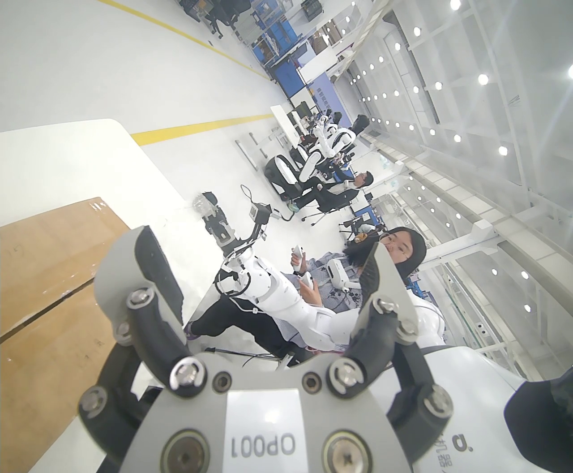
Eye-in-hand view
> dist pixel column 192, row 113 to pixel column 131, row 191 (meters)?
2.041
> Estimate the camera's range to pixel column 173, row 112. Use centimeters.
197.3
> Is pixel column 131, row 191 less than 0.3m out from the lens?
No.
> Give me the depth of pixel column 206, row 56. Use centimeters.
321.3
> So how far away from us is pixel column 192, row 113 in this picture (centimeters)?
223.3
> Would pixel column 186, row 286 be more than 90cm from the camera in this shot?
No.
